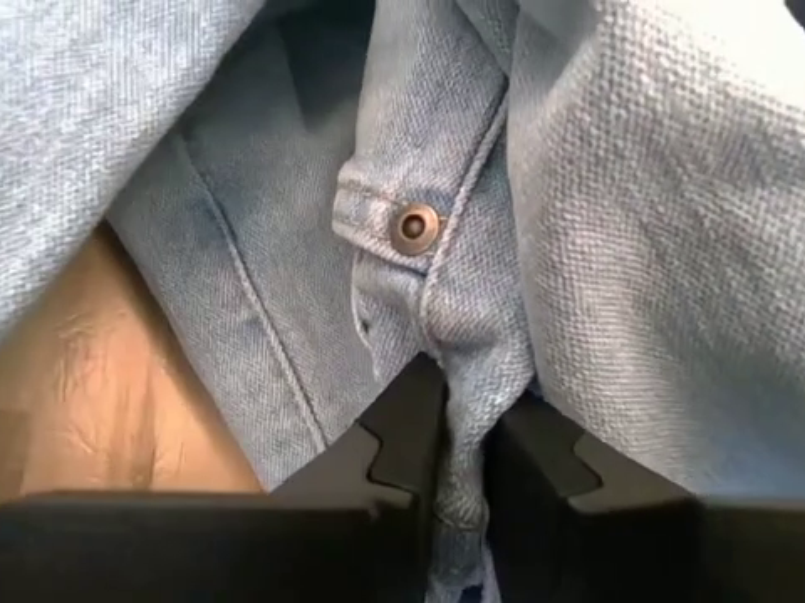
In this camera frame, the fingers aim at the grey-blue garment near <460, 359> once they move up.
In end-effector coordinates, the vertical delta from the gripper's pointing axis to the metal rivet near <413, 226> is 1.4 inches up.
Measured sideways from the fingers, the position of the metal rivet near <413, 226> is 0.3 inches left.
